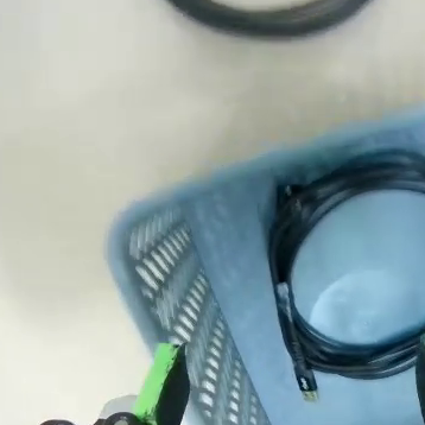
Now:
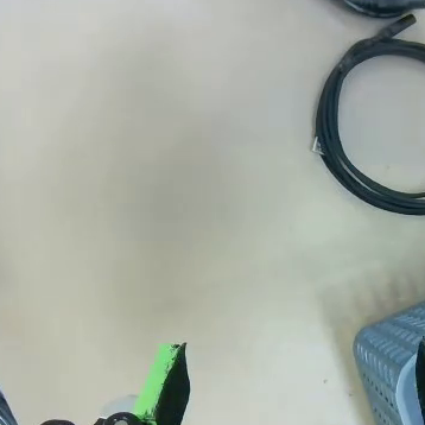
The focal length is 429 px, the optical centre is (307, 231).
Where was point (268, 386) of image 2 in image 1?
[90, 244]
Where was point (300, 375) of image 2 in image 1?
hidden
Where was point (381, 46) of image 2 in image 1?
out of view
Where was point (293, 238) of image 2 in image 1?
[114, 72]
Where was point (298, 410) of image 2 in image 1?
hidden
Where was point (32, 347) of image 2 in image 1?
out of view
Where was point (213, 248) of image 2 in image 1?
[33, 90]
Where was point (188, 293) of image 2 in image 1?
[11, 141]
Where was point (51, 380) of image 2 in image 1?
out of view
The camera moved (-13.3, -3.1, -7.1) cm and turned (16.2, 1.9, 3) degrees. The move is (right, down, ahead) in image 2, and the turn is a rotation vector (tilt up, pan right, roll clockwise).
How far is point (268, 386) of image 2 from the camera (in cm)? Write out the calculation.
Same point in image 1: (90, 244)
Lens distortion: too large to triangulate
Depth ~ 33.6 cm
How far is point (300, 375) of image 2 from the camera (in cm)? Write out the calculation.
Same point in image 1: hidden, so can't triangulate
Depth ~ 34.1 cm
